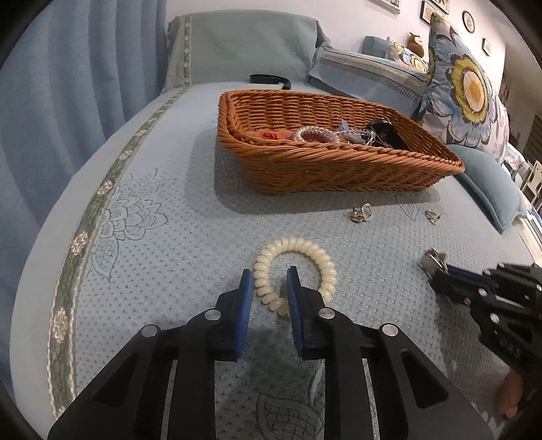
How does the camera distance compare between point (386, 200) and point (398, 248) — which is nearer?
point (398, 248)

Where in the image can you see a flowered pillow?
(471, 84)

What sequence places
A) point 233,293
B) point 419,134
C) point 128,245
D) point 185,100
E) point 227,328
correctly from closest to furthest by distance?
point 227,328 → point 233,293 → point 128,245 → point 419,134 → point 185,100

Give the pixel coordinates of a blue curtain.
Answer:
(68, 84)

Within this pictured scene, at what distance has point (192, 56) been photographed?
28.49 inches

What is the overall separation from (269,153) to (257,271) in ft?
0.246

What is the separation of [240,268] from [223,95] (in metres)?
0.205

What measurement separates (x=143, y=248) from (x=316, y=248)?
0.130 metres

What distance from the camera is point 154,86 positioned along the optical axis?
0.739 meters

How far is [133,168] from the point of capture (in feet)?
0.728

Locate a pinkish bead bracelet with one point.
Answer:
(313, 134)

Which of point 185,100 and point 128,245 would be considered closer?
point 128,245

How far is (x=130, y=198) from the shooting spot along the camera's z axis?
0.179 metres

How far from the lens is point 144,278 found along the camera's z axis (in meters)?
0.123

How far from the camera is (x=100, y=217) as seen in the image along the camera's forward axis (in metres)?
0.161

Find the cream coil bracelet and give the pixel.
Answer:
[295, 267]

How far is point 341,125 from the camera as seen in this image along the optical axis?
268 millimetres

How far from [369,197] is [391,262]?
8.0cm

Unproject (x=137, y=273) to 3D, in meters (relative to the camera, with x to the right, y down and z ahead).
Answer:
(-0.095, 0.035, 0.124)

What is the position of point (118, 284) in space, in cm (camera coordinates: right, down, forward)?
(-10.9, 4.3, 11.6)

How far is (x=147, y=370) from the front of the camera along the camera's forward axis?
0.142 ft
